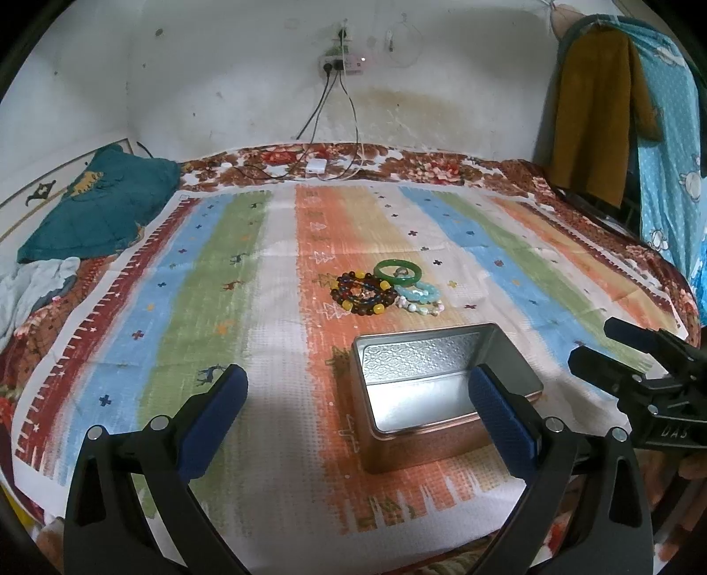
At what distance from the camera does the surface at x=137, y=378 appear? A rough figure will do.
Answer:
21 cm.
Figure out the depth difference between the surface at x=498, y=350 and the closer surface at x=229, y=481
A rough figure will do.
Answer:
7 cm.
Range to the surface at x=363, y=447? A rough figure will do.
Answer:
18 cm.
Tell me how far into the scene the surface at x=304, y=322 sits, measured from the camera. A rough figure will do.
Answer:
32 cm.
Estimate, in the real 3D scene, the distance from the surface at x=166, y=304 to the surface at x=137, y=378. A rough figure will do.
Answer:
13 cm.
Tell me the distance from the camera to the surface at x=447, y=95. A rough figure will do.
Answer:
94 cm.
